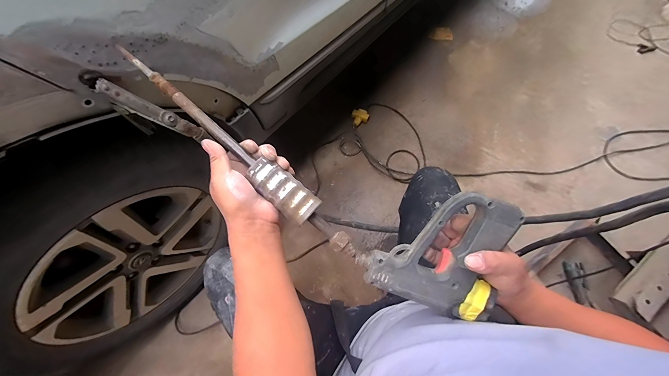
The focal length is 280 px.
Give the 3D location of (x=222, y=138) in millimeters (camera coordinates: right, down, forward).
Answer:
(-153, -68, 387)

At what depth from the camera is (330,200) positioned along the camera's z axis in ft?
3.853

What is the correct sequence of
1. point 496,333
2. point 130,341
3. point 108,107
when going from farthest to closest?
point 130,341
point 108,107
point 496,333

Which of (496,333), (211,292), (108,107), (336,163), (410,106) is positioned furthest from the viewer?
(410,106)

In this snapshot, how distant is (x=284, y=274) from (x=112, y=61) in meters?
0.389

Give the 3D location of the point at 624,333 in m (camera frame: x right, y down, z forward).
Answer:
(0.369, 0.185, 0.361)

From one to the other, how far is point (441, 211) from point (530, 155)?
46.03 inches

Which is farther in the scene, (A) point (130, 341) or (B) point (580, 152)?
(B) point (580, 152)

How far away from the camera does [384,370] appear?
0.345 metres

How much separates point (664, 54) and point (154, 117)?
2363 millimetres

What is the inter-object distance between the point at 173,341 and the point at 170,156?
2.102 feet

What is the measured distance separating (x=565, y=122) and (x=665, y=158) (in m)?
0.391

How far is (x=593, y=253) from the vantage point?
95.4 centimetres

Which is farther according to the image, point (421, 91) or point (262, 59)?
point (421, 91)

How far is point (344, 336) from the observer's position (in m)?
0.521

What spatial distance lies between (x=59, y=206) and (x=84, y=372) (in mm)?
652

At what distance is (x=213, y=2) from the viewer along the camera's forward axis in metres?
0.496

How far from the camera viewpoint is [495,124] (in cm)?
135.7

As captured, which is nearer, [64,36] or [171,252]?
[64,36]

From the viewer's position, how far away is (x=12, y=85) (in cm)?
33.7

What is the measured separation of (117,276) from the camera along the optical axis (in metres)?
0.692

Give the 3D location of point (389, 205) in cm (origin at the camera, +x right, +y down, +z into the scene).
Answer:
(22.8, 7.3, 117.2)

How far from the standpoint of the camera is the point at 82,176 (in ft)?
1.682
